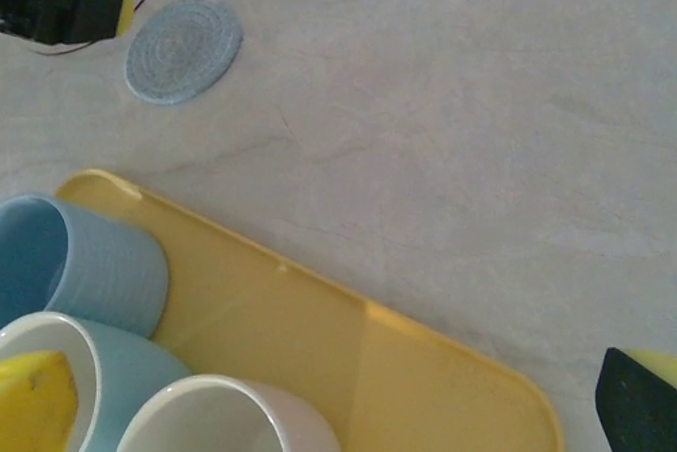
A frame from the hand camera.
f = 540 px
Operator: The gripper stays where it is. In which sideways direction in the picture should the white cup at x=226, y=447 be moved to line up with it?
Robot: Right
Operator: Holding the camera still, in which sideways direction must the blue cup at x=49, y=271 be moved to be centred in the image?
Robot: Right
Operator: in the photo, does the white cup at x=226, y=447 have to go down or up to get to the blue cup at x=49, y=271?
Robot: Up
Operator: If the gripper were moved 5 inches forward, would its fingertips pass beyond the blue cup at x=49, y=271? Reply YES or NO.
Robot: NO
